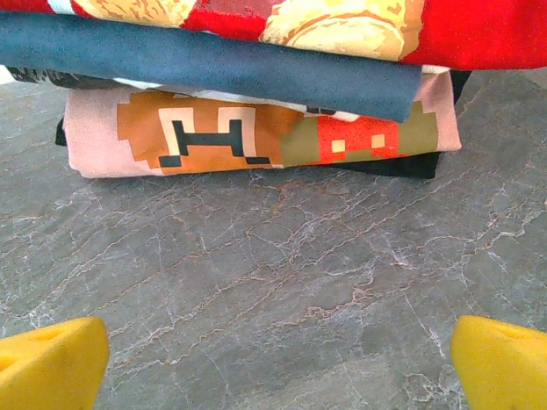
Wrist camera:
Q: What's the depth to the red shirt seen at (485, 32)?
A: 12.8 cm
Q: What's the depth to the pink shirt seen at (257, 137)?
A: 18.4 cm
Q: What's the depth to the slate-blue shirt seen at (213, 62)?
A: 14.7 cm
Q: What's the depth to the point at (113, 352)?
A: 16.0 cm
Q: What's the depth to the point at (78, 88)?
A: 20.4 cm
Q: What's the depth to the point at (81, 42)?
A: 15.7 cm
